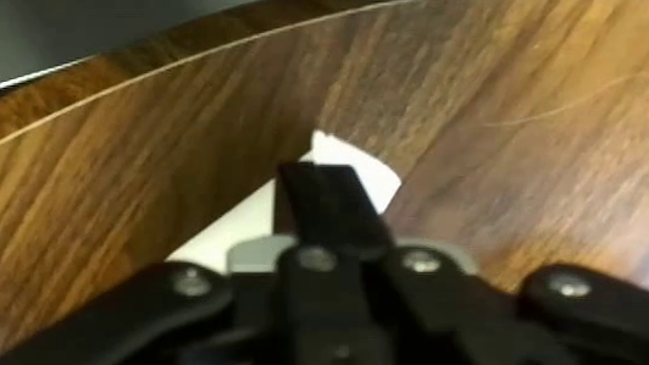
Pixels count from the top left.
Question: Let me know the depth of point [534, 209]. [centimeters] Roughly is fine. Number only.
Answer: 34

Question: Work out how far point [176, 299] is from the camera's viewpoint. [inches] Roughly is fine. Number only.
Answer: 5

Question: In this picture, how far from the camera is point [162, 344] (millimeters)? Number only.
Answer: 109

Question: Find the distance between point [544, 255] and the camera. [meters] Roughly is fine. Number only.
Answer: 0.36

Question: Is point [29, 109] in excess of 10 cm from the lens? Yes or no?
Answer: Yes.

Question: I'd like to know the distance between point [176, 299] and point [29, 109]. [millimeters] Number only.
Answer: 138

